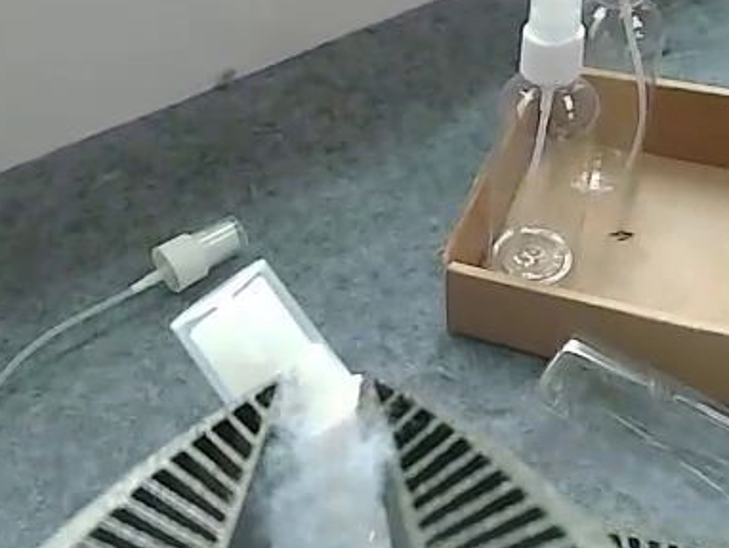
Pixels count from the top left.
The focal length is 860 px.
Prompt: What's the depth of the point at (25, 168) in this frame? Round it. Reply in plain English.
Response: The point at (25, 168) sits 47 cm from the camera.

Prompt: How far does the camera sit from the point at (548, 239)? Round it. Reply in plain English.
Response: In camera coordinates, the point at (548, 239) has a depth of 39 cm.

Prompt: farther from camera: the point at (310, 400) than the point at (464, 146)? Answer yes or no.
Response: no

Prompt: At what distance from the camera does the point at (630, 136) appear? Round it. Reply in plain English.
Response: The distance between the lens and the point at (630, 136) is 42 cm.

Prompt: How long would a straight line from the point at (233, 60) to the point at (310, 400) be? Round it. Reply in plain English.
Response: The distance of the point at (233, 60) from the point at (310, 400) is about 42 cm.

